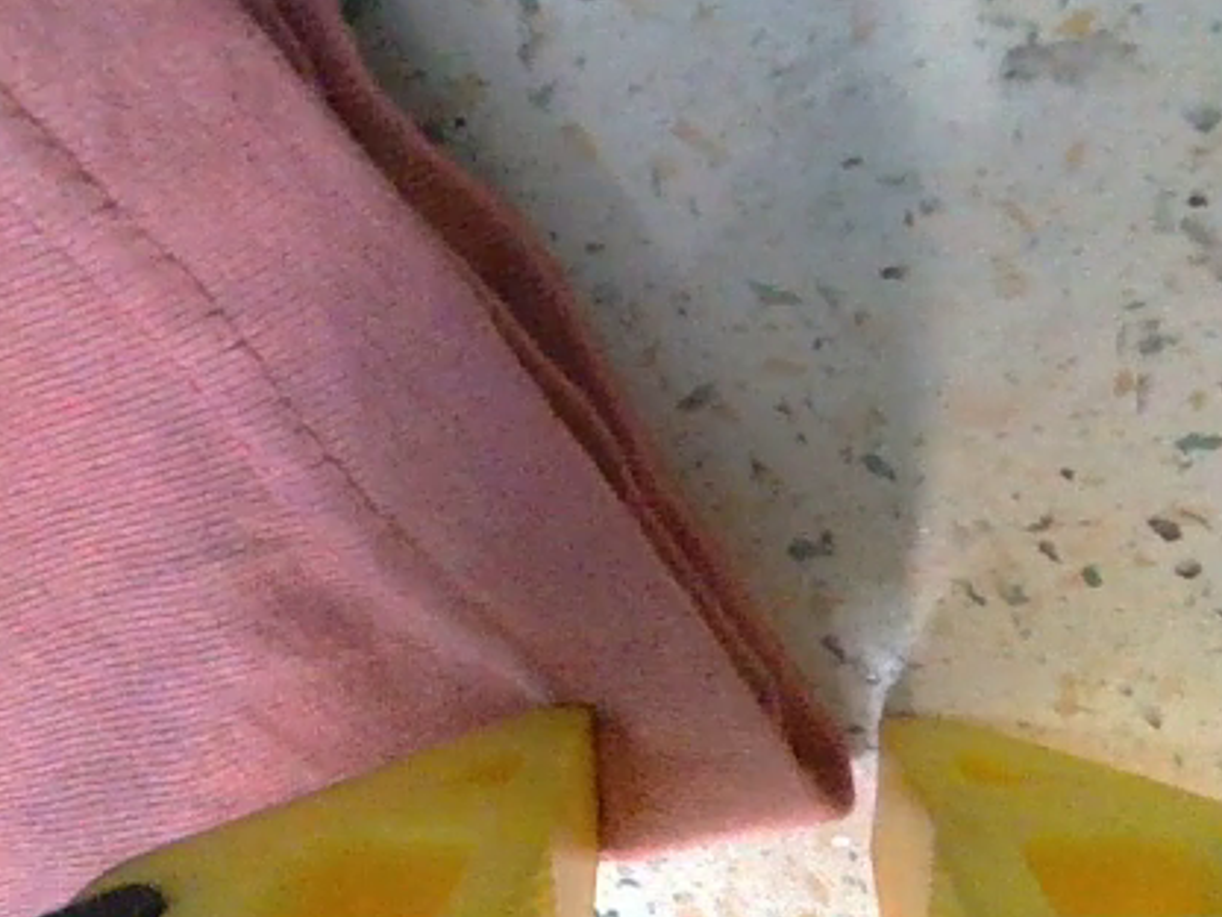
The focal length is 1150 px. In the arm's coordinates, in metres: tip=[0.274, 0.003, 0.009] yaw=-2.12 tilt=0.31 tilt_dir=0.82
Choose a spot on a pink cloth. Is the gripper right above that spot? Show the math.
Pink cloth: at (215, 465)
Going straight down, the gripper lands at: (735, 765)
Gap right in the picture ~ -0.038 m
Gap up in the picture ~ 0.026 m
Picture right, in the arm's axes = (cos(yaw), sin(yaw)) = (cos(-2.12), sin(-2.12)) = (-0.522, -0.853)
Picture up, in the arm's axes = (-sin(yaw), cos(yaw)) = (0.853, -0.522)
Move = gap right * picture right + gap up * picture up = -0.038 * (-0.522, -0.853) + 0.026 * (0.853, -0.522) = (0.042, 0.019) m
New position = tip + move = (0.274, 0.003) + (0.042, 0.019) = (0.316, 0.022) m
Length of the move = sqrt(0.042**2 + 0.019**2) = 0.046 m
Lined up (within 0.02 m)? 0.046 >= 0.02, so no
